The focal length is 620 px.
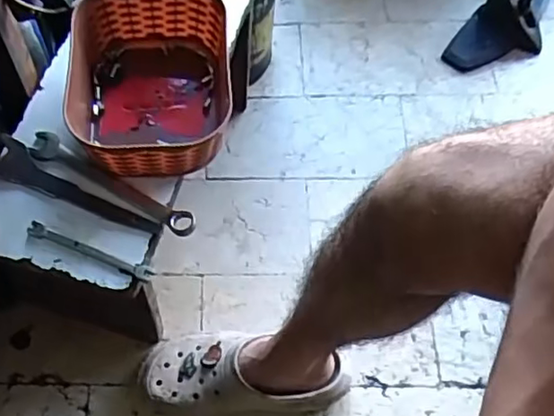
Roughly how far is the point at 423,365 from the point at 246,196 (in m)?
0.333

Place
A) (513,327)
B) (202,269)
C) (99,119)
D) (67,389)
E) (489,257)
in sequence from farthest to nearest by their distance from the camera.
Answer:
(202,269)
(67,389)
(99,119)
(489,257)
(513,327)

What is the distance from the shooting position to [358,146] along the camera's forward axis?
966mm

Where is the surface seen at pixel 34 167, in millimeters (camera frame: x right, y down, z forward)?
(-253, -43, 621)

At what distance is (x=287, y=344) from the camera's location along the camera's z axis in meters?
0.638

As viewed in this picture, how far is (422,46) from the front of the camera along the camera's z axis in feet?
3.471

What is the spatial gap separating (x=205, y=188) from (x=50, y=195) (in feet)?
1.064

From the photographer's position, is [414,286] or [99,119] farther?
[99,119]

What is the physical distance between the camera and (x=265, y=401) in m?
0.729

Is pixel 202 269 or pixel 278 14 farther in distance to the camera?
pixel 278 14

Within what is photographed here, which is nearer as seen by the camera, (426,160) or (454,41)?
(426,160)

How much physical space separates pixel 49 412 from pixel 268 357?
297 mm

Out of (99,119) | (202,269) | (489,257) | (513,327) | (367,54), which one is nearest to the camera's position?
(513,327)

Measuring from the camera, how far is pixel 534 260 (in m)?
0.317

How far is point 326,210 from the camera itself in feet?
2.937

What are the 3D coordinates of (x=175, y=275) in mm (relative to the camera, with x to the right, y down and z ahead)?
(-140, 93, 830)

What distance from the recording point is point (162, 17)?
0.697m

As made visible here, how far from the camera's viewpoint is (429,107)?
3.307ft

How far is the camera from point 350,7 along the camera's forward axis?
1.090 m

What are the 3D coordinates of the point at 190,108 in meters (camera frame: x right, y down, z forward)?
(-0.095, -0.107, 0.676)

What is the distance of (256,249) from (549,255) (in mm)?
581

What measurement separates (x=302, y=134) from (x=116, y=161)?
0.426m

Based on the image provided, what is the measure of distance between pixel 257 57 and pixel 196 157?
40.9 cm
